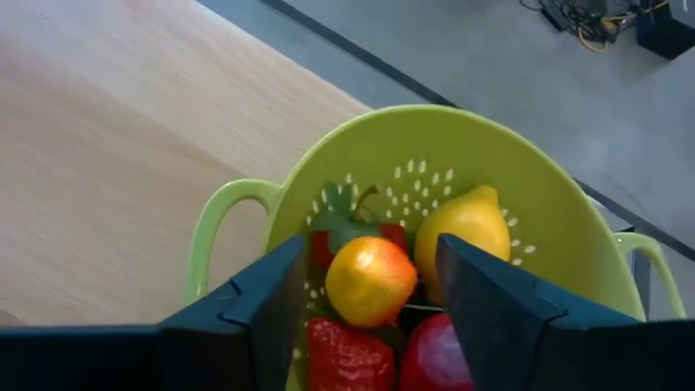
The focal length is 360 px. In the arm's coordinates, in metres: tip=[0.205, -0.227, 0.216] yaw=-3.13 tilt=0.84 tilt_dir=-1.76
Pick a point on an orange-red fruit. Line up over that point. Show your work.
Orange-red fruit: at (370, 279)
Going straight down, the gripper lands at: (356, 276)
Gap right in the picture ≈ 0.005 m
Gap up in the picture ≈ -0.001 m
Picture right, in the arm's axes = (cos(yaw), sin(yaw)) = (cos(-3.13), sin(-3.13)) = (-1.000, -0.012)
Picture up, in the arm's axes = (-sin(yaw), cos(yaw)) = (0.012, -1.000)
Move = gap right × picture right + gap up × picture up = 0.005 × (-1.000, -0.012) + (-0.001) × (0.012, -1.000) = (-0.005, 0.001) m
Goal = tip + move = (0.205, -0.227) + (-0.005, 0.001) = (0.200, -0.226) m
Distance to move = √((-0.005)² + 0.001²) = 0.005 m
Lined up before the move (within 0.02 m)? 0.005 < 0.02, so yes
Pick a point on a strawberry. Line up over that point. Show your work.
Strawberry: at (342, 358)
Going straight down, the gripper lands at: (356, 276)
Gap right in the picture ≈ -0.003 m
Gap up in the picture ≈ -0.028 m
Picture right, in the arm's axes = (cos(yaw), sin(yaw)) = (cos(-3.13), sin(-3.13)) = (-1.000, -0.012)
Picture up, in the arm's axes = (-sin(yaw), cos(yaw)) = (0.012, -1.000)
Move = gap right × picture right + gap up × picture up = -0.003 × (-1.000, -0.012) + (-0.028) × (0.012, -1.000) = (0.003, 0.028) m
Goal = tip + move = (0.205, -0.227) + (0.003, 0.028) = (0.208, -0.199) m
Distance to move = √(0.003² + 0.028²) = 0.028 m
Lined up before the move (within 0.02 m)? 0.028 ≥ 0.02, so no
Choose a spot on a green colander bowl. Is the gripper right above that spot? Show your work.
Green colander bowl: at (565, 217)
Going straight down, the gripper lands at: (356, 276)
Gap right in the picture ≈ 0.101 m
Gap up in the picture ≈ 0.032 m
Picture right, in the arm's axes = (cos(yaw), sin(yaw)) = (cos(-3.13), sin(-3.13)) = (-1.000, -0.012)
Picture up, in the arm's axes = (-sin(yaw), cos(yaw)) = (0.012, -1.000)
Move = gap right × picture right + gap up × picture up = 0.101 × (-1.000, -0.012) + 0.032 × (0.012, -1.000) = (-0.101, -0.033) m
Goal = tip + move = (0.205, -0.227) + (-0.101, -0.033) = (0.104, -0.260) m
Distance to move = √((-0.101)² + (-0.033)²) = 0.106 m
Lined up (within 0.02 m)? 0.106 ≥ 0.02, so no
